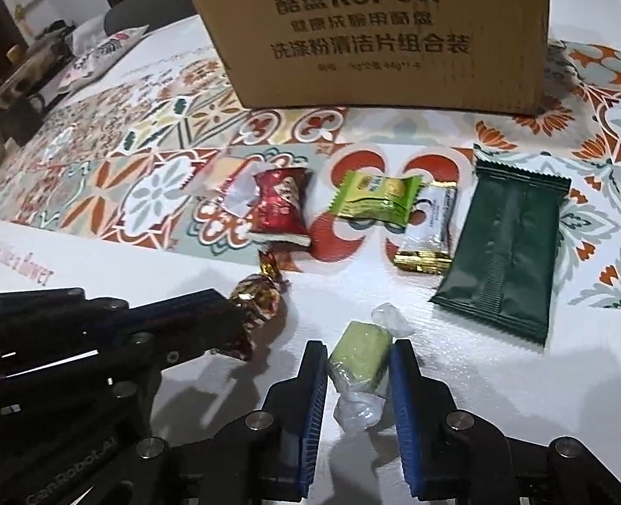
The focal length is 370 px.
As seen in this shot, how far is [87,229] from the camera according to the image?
0.936ft

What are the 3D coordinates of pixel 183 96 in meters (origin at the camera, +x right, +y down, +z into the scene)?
(-0.149, -0.176, 0.376)

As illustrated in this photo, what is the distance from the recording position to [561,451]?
5.5 cm

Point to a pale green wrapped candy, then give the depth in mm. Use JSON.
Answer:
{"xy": [361, 356], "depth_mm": 117}

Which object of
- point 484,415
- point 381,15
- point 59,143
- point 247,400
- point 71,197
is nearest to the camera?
point 484,415

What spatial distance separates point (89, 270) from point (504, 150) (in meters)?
0.305

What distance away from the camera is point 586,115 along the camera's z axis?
189 mm

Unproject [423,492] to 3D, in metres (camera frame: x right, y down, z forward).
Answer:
(0.022, 0.050, 0.062)

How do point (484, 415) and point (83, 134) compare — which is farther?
point (83, 134)

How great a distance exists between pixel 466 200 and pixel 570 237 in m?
0.059

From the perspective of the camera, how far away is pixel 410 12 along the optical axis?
0.172 meters

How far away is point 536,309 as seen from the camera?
12.6 centimetres

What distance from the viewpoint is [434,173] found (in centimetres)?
19.8

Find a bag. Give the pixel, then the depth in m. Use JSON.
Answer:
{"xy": [97, 56], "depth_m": 0.610}

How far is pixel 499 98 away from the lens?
0.650ft

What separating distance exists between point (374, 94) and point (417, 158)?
65mm

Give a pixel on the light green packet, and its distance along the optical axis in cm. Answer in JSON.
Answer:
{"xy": [373, 196], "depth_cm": 18.5}

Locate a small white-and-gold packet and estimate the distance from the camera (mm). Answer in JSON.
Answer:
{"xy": [428, 232], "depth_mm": 165}

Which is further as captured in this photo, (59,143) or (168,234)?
(59,143)

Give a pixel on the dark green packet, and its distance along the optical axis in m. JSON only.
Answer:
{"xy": [506, 250], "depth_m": 0.145}

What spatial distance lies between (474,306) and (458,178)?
0.085m

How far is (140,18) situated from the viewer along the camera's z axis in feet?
2.569
